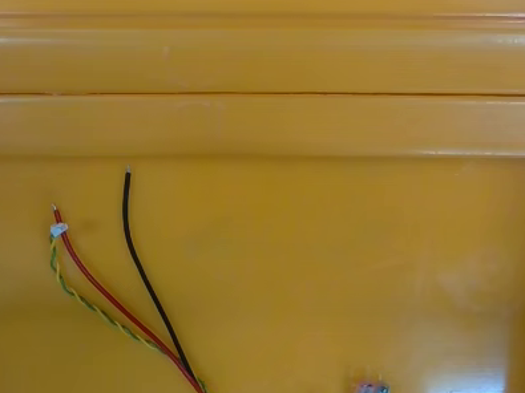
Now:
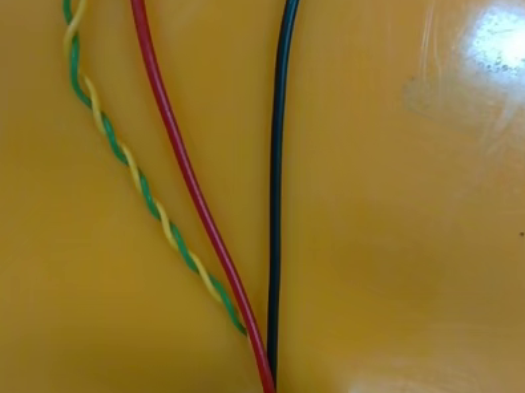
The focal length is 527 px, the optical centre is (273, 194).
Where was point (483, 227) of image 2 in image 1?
[245, 285]
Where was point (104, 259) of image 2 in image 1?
[105, 347]
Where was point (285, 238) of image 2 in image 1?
[168, 316]
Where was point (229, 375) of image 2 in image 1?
[173, 375]
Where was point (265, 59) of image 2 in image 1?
[128, 257]
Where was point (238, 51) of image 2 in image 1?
[117, 258]
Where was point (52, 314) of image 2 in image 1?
[95, 374]
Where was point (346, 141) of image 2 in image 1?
[173, 273]
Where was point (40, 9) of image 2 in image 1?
[44, 271]
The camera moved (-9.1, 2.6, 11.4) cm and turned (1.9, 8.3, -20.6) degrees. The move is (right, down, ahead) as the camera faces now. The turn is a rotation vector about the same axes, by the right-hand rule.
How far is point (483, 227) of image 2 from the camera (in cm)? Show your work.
In image 1: (245, 285)
Lens distortion: small
With the camera's turn undone = (245, 285) rotated by (-1.9, -8.3, 20.6) degrees = (134, 275)
Shift in x = 134 - 483 = -349 px
Pixels from centre = 134 - 273 = -139 px
Depth = (focal length × move right - pixels from centre × move ahead) / shift = (527 × (-9.1) - (-139) × 11.4) / (-349) = (-4795.7 - (-1584.6)) / (-349) = -3211.1 / (-349) = 9.2 cm
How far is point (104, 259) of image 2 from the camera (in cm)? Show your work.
In image 1: (105, 347)
Lens distortion: small
With the camera's turn undone = (105, 347) rotated by (-1.9, -8.3, 20.6) degrees = (-35, 288)
Shift in x = -35 - 104 = -139 px
Pixels from centre = -35 - 273 = -308 px
Depth = (focal length × move right - pixels from centre × move ahead) / shift = (527 × (-9.1) - (-308) × 11.4) / (-139) = (-4795.7 - (-3511.2)) / (-139) = -1284.5 / (-139) = 9.2 cm
